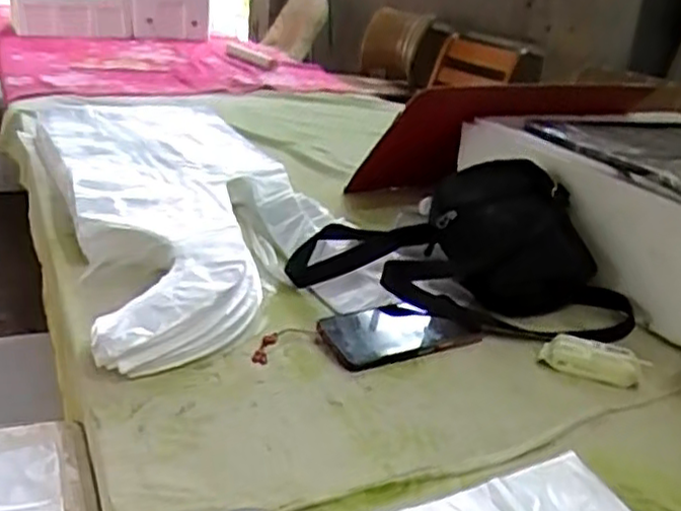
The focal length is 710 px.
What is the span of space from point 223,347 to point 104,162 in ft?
1.781

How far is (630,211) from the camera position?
2.585ft

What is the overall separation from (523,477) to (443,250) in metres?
0.337

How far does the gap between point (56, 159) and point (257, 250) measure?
1.560 ft

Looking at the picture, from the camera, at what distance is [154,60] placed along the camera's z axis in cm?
204.0

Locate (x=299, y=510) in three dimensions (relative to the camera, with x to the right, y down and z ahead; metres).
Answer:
(-0.029, 0.179, 0.501)

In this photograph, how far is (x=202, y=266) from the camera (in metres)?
0.768

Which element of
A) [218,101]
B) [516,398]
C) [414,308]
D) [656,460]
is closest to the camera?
[656,460]

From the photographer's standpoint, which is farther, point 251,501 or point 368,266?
point 368,266

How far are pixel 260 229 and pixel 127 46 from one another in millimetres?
1282

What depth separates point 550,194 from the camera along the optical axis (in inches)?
32.37

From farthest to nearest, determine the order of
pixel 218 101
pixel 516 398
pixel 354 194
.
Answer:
pixel 218 101 > pixel 354 194 > pixel 516 398

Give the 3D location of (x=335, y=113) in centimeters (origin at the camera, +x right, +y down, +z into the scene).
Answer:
(-0.9, -29.6, 148.3)

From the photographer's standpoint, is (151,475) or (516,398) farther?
(516,398)

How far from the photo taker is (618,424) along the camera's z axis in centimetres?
61.4

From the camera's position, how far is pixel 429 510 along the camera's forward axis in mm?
506

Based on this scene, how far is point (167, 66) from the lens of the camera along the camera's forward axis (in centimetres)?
213.6

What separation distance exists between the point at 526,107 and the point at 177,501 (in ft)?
2.290

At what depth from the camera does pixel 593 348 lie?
2.216 ft

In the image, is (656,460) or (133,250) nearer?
(656,460)

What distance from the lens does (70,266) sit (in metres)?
0.846

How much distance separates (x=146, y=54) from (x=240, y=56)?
54.2cm

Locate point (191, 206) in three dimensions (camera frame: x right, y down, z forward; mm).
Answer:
(-196, -64, 933)
